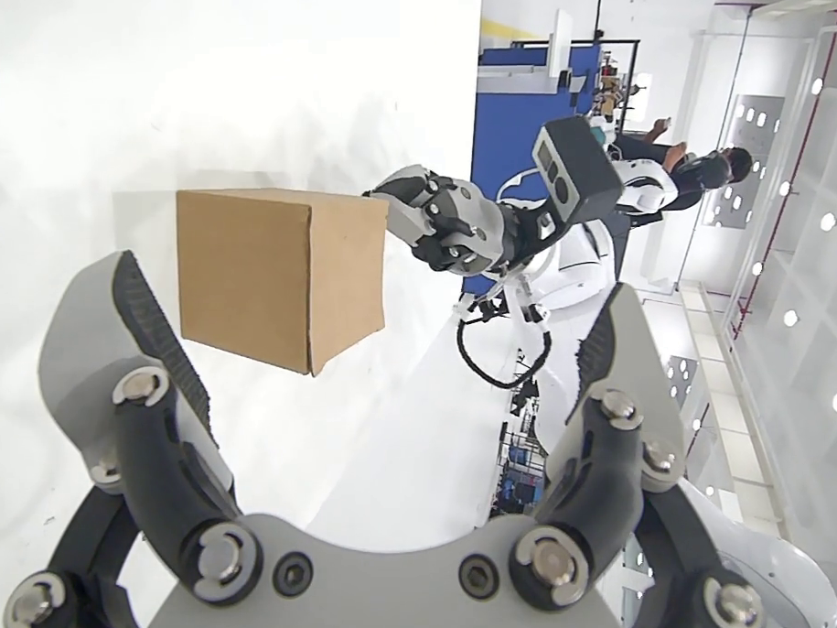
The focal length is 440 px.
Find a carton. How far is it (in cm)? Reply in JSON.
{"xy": [271, 271], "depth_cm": 20.5}
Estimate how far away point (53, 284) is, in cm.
17.1
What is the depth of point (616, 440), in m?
0.075
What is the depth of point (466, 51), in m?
0.609
